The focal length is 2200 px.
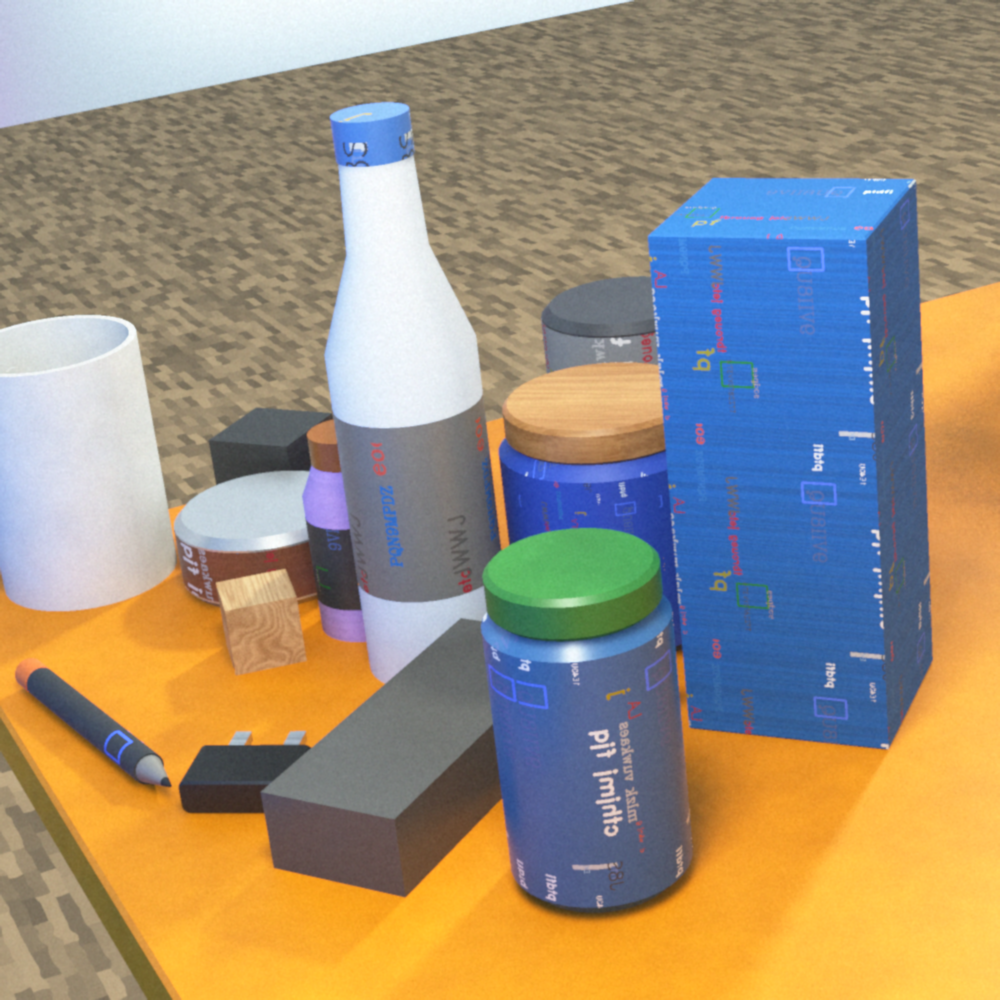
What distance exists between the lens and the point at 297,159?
4.715 meters

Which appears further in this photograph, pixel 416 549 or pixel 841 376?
pixel 416 549

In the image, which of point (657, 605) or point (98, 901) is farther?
point (98, 901)

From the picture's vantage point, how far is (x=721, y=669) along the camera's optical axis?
2.707ft

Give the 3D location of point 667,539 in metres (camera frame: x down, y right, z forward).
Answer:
(0.016, 0.066, 0.875)

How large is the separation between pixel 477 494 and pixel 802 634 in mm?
146

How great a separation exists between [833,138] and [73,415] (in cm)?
359.4

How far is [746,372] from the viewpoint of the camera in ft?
2.532

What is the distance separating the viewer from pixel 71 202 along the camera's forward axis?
15.033ft

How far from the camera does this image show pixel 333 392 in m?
0.862

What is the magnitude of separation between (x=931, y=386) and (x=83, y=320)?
0.435 m

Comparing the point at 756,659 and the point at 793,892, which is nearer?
the point at 793,892

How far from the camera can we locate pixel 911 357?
80.5cm

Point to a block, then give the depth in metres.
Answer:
(261, 621), 0.919 metres

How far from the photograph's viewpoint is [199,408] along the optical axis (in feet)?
10.921

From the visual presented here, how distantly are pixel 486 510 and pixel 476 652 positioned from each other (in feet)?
0.203

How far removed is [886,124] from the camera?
4.450 m

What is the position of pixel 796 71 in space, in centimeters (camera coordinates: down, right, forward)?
(-96.7, 66.9, 497.3)
